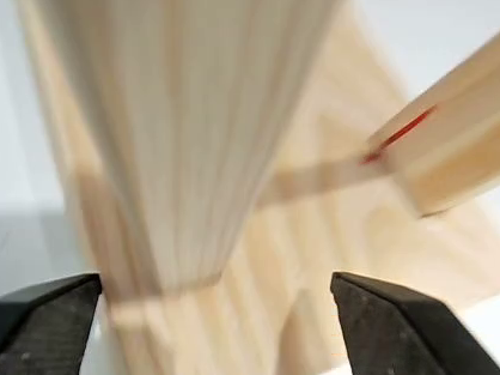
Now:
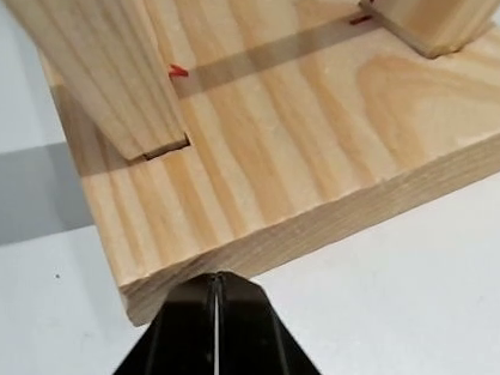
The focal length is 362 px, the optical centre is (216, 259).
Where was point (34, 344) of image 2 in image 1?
out of view
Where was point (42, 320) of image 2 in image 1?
out of view
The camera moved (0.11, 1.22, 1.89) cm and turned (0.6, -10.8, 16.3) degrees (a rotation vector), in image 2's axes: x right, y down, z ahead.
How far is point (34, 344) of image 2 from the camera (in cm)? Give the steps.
In image 1: out of view, so can't triangulate
Depth ≈ 10.7 cm
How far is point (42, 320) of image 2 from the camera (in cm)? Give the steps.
In image 1: out of view, so can't triangulate
Depth ≈ 11.0 cm
